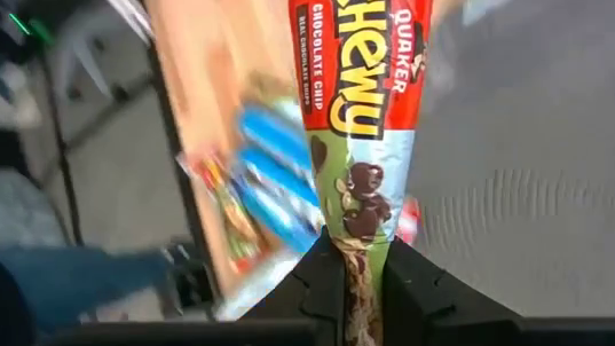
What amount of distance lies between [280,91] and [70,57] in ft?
6.872

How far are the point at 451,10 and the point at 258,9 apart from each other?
19.5cm

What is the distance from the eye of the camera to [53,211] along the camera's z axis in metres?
2.098

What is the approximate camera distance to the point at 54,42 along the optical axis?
592 mm

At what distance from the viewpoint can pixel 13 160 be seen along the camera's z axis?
2215 mm

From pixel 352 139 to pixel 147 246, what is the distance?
5.988 ft

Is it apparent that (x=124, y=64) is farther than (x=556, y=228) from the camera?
Yes

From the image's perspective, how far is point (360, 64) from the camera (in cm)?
7.4

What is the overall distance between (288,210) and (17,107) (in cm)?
269.2

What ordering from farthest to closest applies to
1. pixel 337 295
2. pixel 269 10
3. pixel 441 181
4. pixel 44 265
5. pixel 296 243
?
pixel 44 265 → pixel 269 10 → pixel 296 243 → pixel 441 181 → pixel 337 295

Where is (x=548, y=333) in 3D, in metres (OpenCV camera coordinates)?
(0.023, 0.015, 0.033)

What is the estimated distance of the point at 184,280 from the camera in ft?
1.165

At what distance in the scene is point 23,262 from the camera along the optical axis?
65.6cm

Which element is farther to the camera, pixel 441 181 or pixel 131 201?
pixel 131 201

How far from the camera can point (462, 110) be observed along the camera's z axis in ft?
0.896

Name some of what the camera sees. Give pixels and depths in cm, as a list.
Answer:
- red-topped chocolate chip granola bar [359,103]: 7.5 cm

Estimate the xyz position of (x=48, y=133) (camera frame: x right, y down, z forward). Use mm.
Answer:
(-1496, -228, 2232)

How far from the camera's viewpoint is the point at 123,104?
6.171 ft
